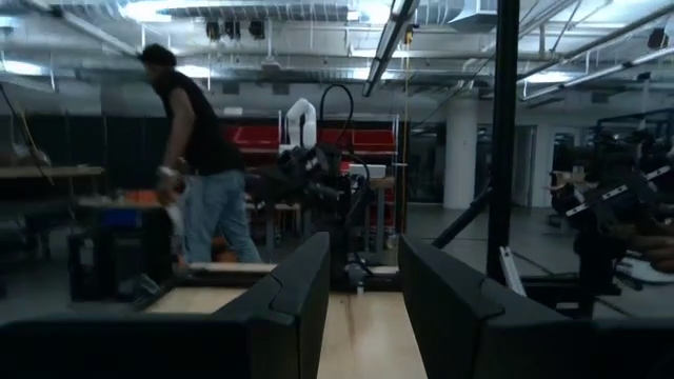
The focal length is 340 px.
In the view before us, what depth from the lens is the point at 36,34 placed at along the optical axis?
4204mm

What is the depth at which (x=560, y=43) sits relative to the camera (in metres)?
4.453

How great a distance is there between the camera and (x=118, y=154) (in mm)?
3855

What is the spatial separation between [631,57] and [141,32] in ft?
21.954

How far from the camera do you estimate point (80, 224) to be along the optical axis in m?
3.127

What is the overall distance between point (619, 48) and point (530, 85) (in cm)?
116.0

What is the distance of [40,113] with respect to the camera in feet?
13.157

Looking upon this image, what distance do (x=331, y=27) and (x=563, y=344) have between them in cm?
488.7

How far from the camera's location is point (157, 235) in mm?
2850

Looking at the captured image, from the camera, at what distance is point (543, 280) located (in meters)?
0.784

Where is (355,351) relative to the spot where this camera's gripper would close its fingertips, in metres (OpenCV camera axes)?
(0.015, 0.227, 0.418)

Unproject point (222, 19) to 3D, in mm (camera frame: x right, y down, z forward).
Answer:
(-1405, -2089, 4084)

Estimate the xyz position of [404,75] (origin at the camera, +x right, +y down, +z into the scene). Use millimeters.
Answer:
(998, -1787, 5180)

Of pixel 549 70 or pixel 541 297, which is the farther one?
pixel 549 70

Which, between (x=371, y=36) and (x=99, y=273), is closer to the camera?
(x=99, y=273)

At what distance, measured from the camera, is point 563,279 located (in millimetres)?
793

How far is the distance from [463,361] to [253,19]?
4.660 metres

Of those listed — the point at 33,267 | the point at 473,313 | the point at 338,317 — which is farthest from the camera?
the point at 33,267

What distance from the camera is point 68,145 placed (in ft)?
12.583

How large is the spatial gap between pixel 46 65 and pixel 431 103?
534.2cm

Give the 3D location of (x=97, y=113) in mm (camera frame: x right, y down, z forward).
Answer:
(-3142, -1033, 4387)

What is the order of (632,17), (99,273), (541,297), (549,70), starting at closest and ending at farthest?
(541,297), (99,273), (632,17), (549,70)

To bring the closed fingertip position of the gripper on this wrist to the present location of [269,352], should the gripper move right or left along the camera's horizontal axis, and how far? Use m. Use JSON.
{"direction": "left", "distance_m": 0.019}

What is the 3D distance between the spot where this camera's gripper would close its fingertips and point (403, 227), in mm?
3929

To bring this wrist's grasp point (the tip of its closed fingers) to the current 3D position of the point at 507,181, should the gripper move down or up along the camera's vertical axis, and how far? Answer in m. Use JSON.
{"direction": "up", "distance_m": 0.043}

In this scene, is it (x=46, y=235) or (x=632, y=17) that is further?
(x=632, y=17)

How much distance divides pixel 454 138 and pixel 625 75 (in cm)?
268.4
